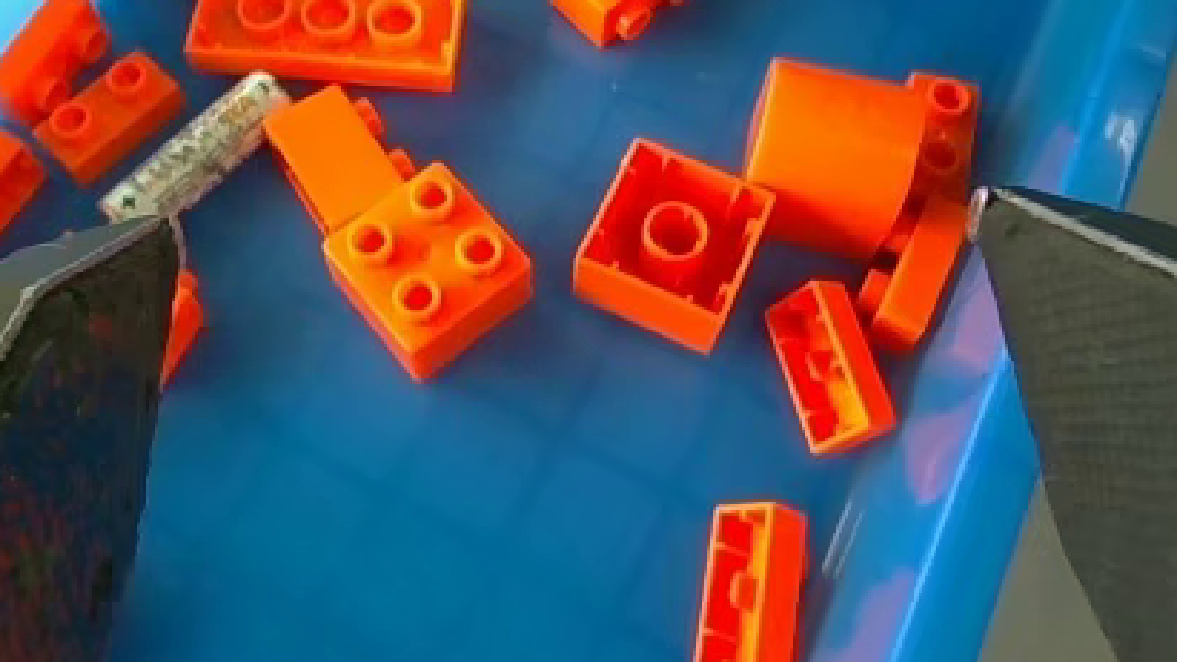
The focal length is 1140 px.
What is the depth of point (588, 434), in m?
0.210
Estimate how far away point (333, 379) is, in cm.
21.8
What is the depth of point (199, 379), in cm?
21.8
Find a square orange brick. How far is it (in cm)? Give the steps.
Location: (428, 265)
Edges: (379, 203), (482, 333)
Apparent size = √((482 - 379)² + (333 - 203)²) = 166 px
Physical size ≈ 3.2 cm
Distance = focal length · physical size / apparent size = 1140 · 3.2 / 166 = 22.0 cm
